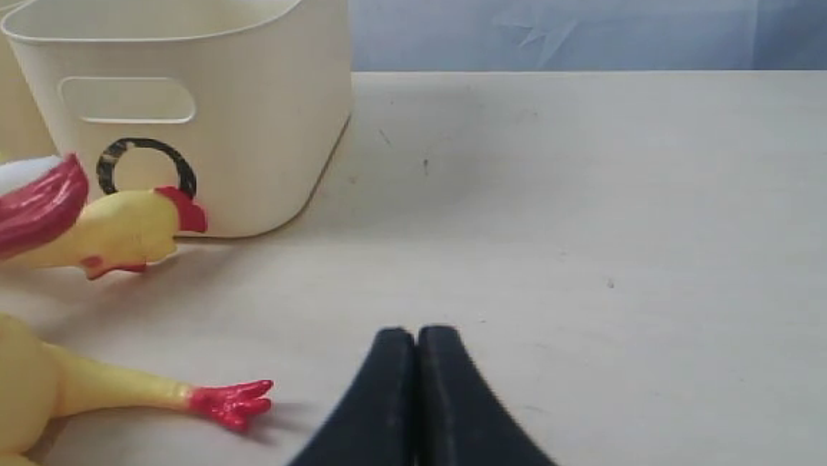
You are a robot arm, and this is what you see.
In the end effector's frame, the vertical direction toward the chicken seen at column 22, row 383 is down.
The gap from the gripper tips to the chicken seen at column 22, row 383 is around 25.8 cm.
